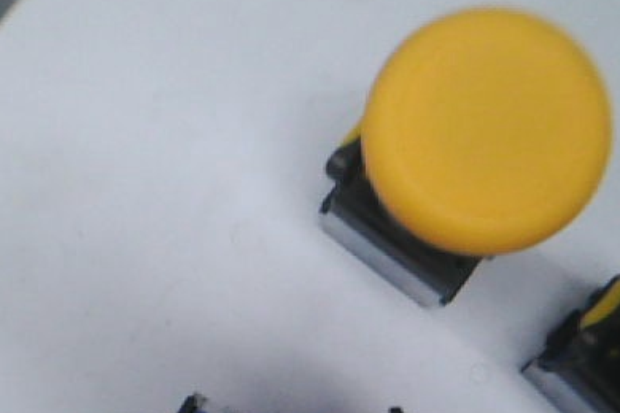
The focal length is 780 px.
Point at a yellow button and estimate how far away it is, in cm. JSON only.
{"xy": [487, 116], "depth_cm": 12.1}
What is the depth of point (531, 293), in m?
0.195
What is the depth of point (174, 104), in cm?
20.0
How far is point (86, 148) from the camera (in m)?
0.199
